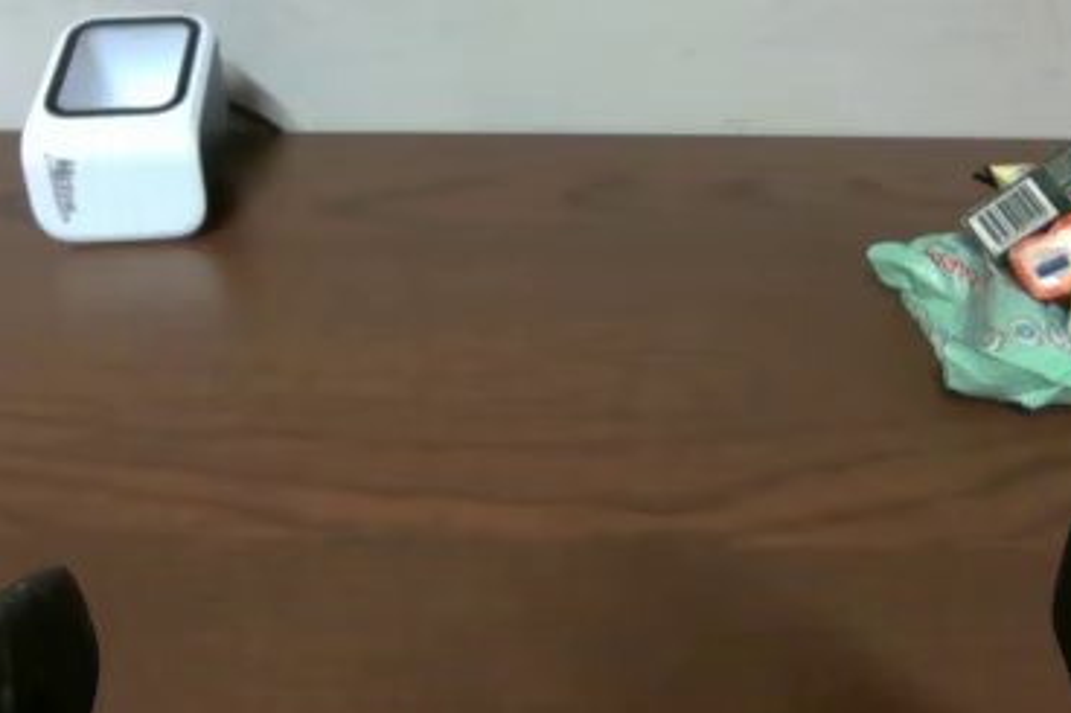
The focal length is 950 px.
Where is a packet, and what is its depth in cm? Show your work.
Pixel: (1011, 356)
Edges: (964, 392), (1037, 301)
Span in the image = sqrt((1037 - 964)^2 + (392 - 301)^2) = 117 px
Actual span: about 4.7 cm
Distance from the camera = focal length * actual span / span in the image = 950 * 4.7 / 117 = 38.2 cm
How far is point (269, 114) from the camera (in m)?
0.609
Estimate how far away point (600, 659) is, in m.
0.280
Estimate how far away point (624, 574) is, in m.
0.307
